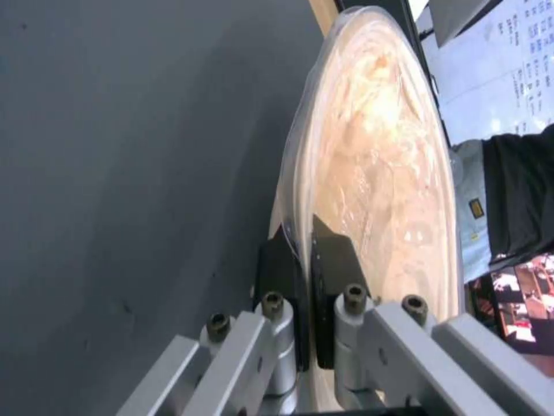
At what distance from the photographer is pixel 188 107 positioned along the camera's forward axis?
0.140 m

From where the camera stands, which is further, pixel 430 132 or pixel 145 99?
pixel 430 132

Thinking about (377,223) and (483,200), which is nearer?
(377,223)

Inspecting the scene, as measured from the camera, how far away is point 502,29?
6.678 feet

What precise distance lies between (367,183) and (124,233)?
0.149 metres

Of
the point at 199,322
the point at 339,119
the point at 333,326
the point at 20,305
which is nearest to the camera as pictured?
the point at 20,305

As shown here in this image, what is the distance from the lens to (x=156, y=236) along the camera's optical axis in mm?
112

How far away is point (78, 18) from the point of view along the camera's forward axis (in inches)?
4.09

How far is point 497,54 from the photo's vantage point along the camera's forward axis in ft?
6.946

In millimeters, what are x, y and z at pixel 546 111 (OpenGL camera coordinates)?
(2177, 601, -2231)

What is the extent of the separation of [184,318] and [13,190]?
2.54 inches

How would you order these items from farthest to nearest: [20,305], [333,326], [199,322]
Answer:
[199,322] → [333,326] → [20,305]

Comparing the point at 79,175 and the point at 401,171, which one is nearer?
the point at 79,175

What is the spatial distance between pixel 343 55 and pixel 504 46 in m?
2.704

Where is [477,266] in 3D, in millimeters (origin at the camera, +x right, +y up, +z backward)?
(726, -149, -1002)

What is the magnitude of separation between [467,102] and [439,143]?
2.719m

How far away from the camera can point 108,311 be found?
0.306 ft

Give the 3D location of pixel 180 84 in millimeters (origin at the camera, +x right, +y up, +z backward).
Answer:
(-47, 47, -139)

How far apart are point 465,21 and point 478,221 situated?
2.404 ft

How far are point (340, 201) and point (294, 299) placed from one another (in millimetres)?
98

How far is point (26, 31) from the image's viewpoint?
9.0cm

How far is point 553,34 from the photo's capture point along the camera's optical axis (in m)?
1.973

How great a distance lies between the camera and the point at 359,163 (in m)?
0.190
